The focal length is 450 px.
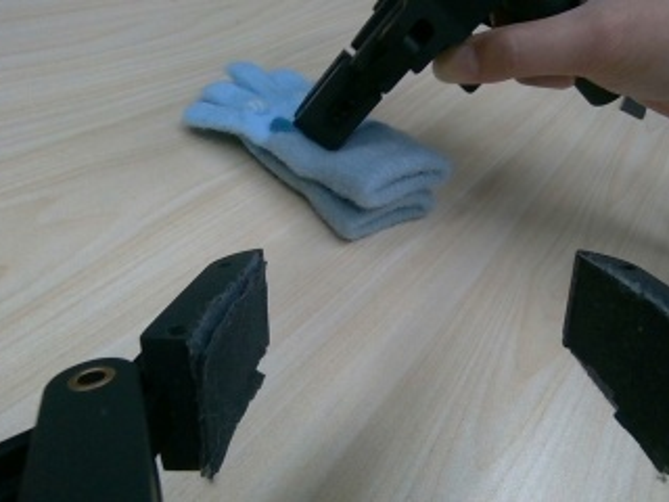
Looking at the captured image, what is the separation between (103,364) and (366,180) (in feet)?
0.444

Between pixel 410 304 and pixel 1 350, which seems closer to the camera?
pixel 1 350

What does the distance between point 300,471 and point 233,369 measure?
0.071 metres

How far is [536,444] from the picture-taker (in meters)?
0.151

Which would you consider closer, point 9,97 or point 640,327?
point 640,327

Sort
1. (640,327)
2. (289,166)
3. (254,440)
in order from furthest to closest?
1. (289,166)
2. (254,440)
3. (640,327)

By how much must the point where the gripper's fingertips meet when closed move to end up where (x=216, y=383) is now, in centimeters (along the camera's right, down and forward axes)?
(-3.9, 1.4, -3.8)

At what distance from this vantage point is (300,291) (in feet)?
0.588

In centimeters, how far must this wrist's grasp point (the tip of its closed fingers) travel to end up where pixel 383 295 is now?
7.5

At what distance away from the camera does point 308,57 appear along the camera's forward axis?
315 mm

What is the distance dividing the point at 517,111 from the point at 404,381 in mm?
247

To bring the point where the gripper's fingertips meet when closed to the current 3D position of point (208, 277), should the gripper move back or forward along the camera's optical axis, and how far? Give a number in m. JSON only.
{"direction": "back", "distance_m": 0.026}

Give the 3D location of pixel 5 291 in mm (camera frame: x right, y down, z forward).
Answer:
(-108, 13, 159)

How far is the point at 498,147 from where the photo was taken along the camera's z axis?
0.283 meters

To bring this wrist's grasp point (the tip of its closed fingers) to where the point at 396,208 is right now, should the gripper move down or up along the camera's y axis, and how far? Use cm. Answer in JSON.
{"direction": "up", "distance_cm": 2.6}

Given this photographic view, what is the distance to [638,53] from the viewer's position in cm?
15.1

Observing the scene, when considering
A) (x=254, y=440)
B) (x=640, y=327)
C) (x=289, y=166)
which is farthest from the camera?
(x=289, y=166)

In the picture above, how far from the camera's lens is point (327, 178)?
0.196 metres

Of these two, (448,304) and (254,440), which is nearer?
(254,440)

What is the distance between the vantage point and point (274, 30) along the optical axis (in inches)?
13.17

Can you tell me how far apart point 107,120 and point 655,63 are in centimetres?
23.8

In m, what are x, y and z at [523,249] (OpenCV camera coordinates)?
(0.095, -0.001, 0.219)

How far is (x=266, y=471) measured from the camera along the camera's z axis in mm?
133

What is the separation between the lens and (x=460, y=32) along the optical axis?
0.501 feet

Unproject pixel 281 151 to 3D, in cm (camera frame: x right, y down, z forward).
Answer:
(-2.4, -4.5, 20.7)

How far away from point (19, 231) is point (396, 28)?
0.155 meters

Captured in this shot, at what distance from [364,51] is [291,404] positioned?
0.129 metres
